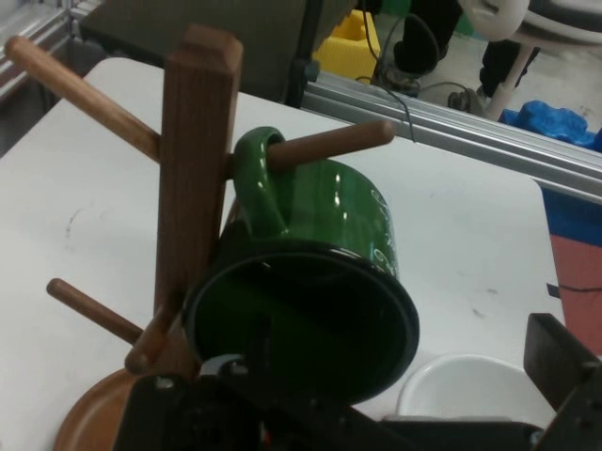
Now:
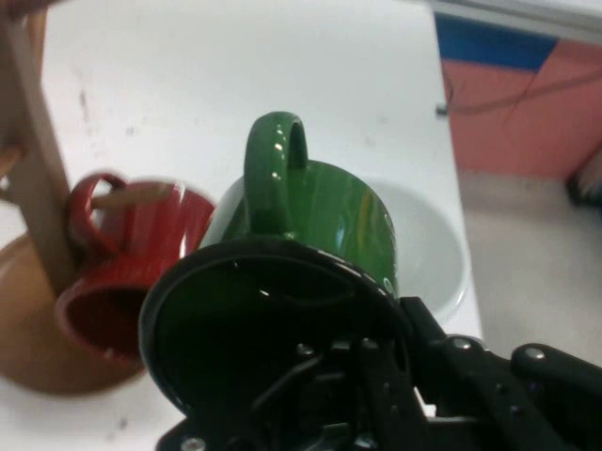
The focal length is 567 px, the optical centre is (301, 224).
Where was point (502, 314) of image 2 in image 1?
out of view
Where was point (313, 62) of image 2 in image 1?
[420, 223]
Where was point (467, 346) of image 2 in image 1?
on the gripper
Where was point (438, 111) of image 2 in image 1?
[550, 292]
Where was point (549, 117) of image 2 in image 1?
out of view
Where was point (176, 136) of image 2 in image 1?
hidden
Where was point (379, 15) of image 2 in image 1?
[487, 185]
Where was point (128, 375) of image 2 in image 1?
out of view
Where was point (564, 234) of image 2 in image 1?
out of view
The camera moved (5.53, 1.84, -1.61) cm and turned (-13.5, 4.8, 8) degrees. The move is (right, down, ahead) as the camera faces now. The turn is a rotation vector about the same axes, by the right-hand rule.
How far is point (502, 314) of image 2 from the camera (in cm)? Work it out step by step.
Same point in image 1: out of view, so can't triangulate
Depth ~ 126.8 cm
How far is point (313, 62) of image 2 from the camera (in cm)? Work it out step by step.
Same point in image 1: (420, 223)
Lens distortion: small
Corrected for the turn = (420, 223) rotated by (13.5, -4.8, -8) degrees = (363, 74)
Disparity in x = 363 - 313 = 50 px
Pixels from centre = 363 - 301 = 62 px
Depth = (focal length * move right - pixels from centre * move ahead) / disparity = (567 * 5.53 - 62 * (-1.61)) / 50 = (3135.51 - (-99.82)) / 50 = 3235.33 / 50 = 64.7 cm
